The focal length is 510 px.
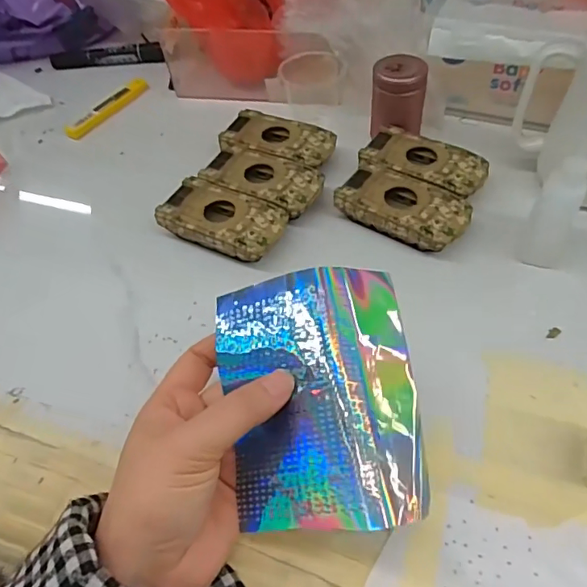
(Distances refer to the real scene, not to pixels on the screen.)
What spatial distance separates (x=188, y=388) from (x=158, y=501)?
69mm

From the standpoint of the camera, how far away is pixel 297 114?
46.3cm

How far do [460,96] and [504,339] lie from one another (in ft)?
0.787

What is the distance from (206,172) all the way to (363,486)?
0.928 feet

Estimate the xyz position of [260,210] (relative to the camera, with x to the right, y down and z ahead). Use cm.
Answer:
(-2.5, -6.3, 38.5)

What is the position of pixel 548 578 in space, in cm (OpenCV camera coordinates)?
(12.4, 13.8, 24.7)

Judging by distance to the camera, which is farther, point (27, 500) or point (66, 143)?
point (66, 143)

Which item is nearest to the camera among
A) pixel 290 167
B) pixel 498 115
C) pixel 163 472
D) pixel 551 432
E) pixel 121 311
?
pixel 163 472

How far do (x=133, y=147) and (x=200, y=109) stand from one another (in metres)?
0.079

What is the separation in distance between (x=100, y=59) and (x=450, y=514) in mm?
572

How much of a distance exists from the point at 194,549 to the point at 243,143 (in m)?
0.321

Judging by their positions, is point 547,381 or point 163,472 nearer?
point 163,472

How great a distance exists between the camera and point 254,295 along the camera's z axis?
27.6cm

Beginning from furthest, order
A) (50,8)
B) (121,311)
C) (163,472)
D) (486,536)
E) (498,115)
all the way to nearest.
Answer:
(50,8)
(498,115)
(121,311)
(486,536)
(163,472)

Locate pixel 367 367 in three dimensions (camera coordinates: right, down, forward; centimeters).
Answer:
(3.6, 3.6, 24.9)

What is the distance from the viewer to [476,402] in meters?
0.306

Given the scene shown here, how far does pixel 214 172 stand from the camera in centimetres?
41.5

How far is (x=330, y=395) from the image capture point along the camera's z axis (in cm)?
24.0

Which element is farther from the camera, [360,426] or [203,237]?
[203,237]

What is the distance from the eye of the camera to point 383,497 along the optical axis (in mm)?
224

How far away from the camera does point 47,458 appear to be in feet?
0.987

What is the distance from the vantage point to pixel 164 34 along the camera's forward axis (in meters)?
0.491

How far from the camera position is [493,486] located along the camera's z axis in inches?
10.82
